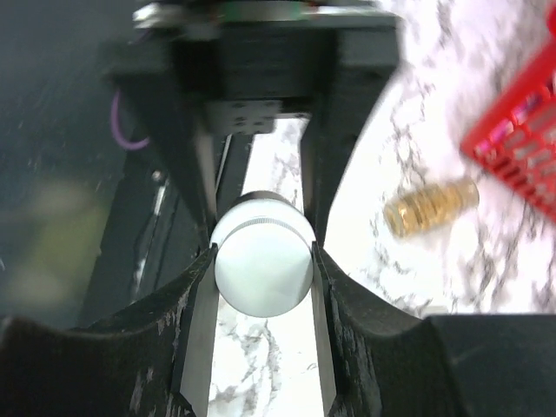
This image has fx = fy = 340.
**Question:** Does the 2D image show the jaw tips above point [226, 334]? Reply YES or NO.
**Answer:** YES.

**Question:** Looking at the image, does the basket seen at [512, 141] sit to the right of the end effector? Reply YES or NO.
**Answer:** YES.

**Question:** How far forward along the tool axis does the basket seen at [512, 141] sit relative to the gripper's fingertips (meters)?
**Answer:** 0.185

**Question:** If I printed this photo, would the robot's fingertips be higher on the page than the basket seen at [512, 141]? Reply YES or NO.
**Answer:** NO.

